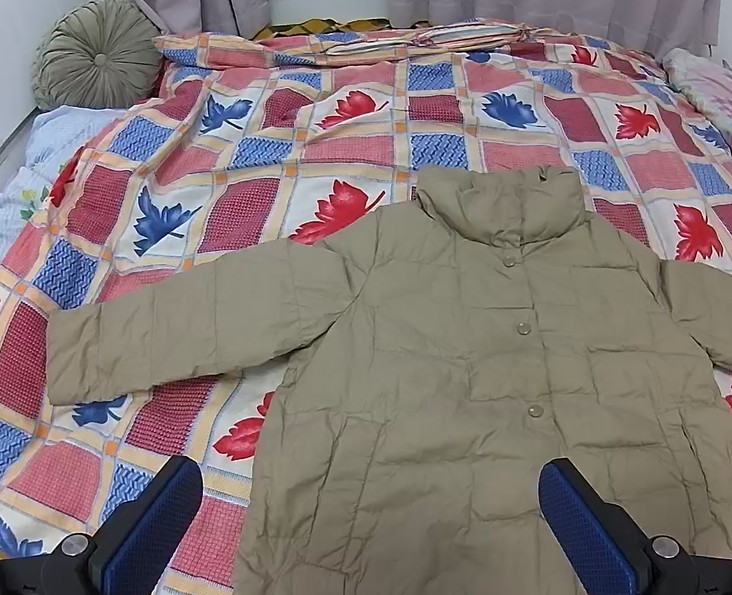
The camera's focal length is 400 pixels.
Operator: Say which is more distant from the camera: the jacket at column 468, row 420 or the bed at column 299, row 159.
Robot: bed
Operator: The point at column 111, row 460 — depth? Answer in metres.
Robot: 0.39
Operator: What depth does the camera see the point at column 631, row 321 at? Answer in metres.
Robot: 0.42
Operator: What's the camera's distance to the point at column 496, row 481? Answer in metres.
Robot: 0.33
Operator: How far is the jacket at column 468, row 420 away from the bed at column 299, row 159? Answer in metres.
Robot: 0.46
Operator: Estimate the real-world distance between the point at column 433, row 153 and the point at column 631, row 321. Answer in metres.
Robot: 0.40
